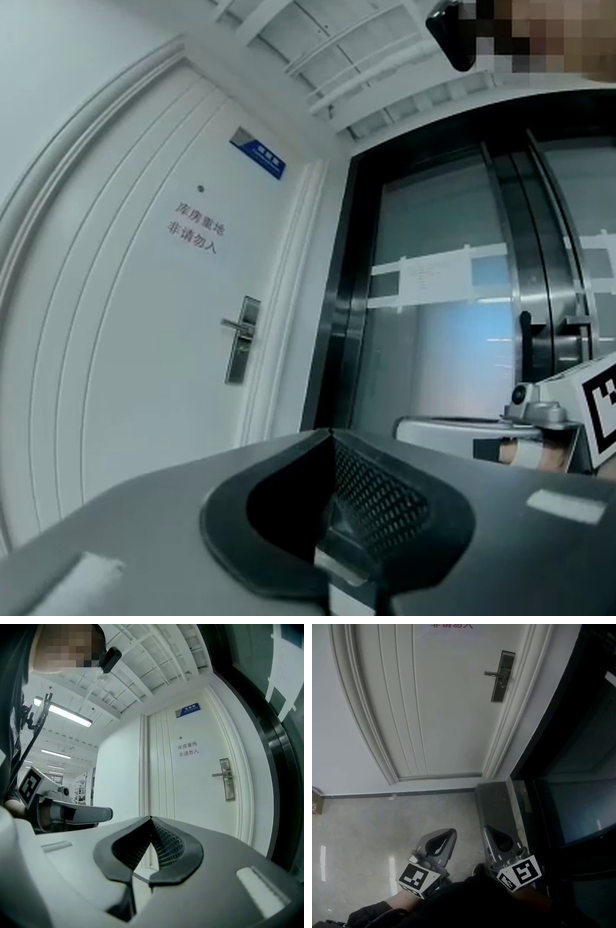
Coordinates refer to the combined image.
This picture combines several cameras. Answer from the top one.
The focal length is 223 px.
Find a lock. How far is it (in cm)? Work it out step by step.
Pixel: (242, 339)
Opposite edges: (226, 378), (245, 297)
Apparent size = sqrt((245 - 226)^2 + (378 - 297)^2) = 83 px
Real size ≈ 31.3 cm
Depth = focal length * real size / apparent size = 223 * 31.3 / 83 = 84.1 cm
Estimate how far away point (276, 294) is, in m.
0.91
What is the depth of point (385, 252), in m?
1.17
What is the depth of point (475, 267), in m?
0.84
